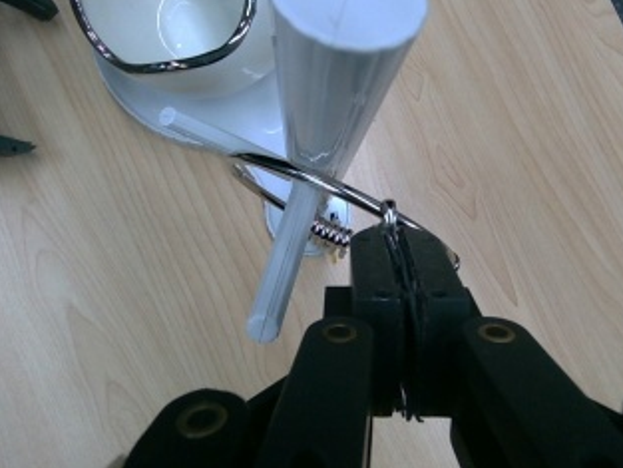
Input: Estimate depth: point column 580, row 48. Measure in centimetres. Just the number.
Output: 32.2
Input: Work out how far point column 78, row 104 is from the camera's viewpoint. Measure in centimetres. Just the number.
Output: 31.4
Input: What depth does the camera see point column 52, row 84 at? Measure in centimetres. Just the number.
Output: 31.4
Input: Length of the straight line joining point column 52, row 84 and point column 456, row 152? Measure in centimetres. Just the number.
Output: 28.9
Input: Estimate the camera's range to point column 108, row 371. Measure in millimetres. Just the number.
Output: 296
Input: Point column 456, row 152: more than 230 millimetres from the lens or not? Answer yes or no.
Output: yes
